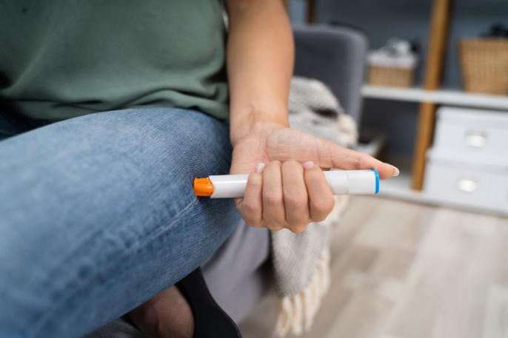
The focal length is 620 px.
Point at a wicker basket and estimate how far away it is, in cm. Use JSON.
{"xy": [390, 76], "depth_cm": 206.0}
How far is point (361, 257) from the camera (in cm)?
161.4
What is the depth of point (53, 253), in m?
0.579
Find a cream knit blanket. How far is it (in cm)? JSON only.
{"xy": [310, 243], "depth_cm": 102.1}
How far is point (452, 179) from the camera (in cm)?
189.9
